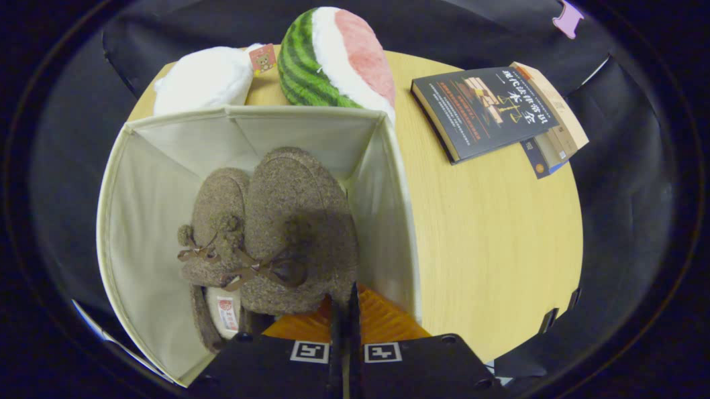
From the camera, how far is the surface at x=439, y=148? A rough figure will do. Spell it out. three hundred twenty millimetres
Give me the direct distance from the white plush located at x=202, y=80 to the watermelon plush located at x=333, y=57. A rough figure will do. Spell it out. one hundred sixty-two millimetres
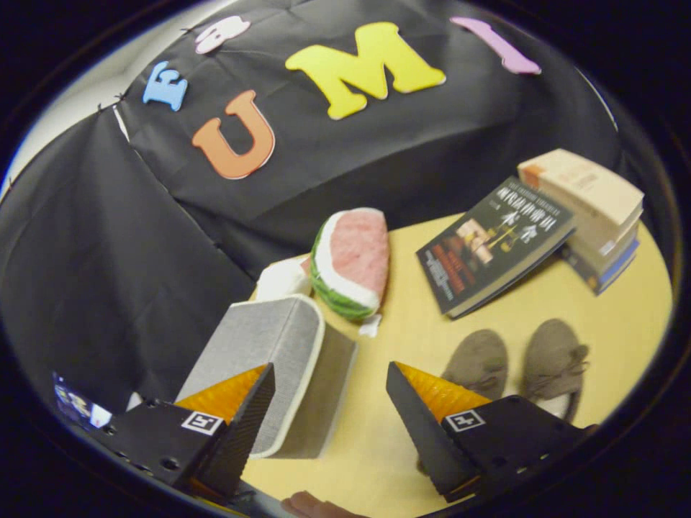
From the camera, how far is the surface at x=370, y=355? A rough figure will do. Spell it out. three hundred fifty-seven millimetres
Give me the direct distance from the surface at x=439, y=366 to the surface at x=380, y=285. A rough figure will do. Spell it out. one hundred eighty-five millimetres
